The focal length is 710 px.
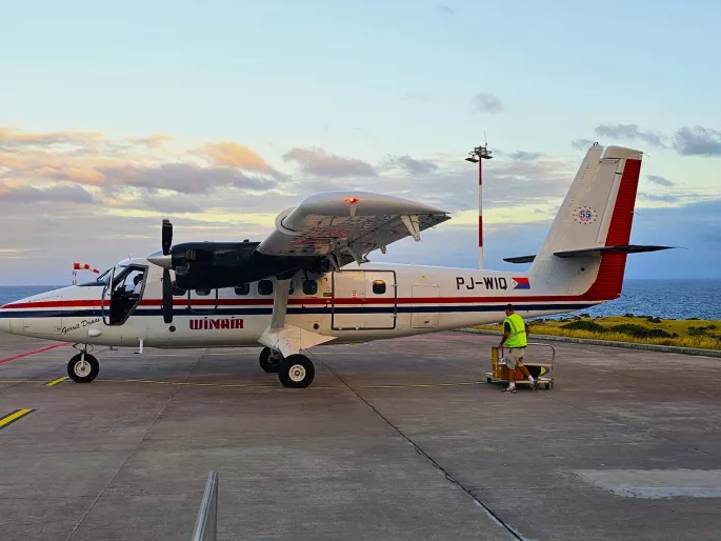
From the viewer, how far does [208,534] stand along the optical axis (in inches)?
155

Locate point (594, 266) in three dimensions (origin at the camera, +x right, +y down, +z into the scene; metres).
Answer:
(5.59, -0.08, 17.22)

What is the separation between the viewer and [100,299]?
15036 mm

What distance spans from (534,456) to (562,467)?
59cm

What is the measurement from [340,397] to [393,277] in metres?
3.83

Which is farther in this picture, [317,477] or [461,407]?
[461,407]

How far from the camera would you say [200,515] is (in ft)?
11.5

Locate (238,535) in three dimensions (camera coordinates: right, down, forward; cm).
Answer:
(-100, 217, 573)

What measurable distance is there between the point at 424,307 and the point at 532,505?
9924 millimetres

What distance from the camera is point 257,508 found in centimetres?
646

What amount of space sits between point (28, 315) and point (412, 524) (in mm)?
11661

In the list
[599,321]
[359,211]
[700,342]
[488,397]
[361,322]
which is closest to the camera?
[359,211]

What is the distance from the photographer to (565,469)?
8.03 metres

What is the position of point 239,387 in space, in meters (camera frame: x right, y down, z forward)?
(-2.55, 2.47, 14.73)

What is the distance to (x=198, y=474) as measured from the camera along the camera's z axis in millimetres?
7647

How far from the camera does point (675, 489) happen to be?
7.26 meters

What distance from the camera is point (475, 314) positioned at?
16707 millimetres

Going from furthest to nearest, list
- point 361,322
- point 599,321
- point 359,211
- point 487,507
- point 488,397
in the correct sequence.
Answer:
point 599,321, point 361,322, point 488,397, point 359,211, point 487,507

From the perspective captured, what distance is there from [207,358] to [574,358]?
11.0m

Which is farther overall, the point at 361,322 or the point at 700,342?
the point at 700,342

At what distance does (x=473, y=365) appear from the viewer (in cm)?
1898

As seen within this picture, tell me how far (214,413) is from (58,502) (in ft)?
16.5

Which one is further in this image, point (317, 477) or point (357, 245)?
point (357, 245)
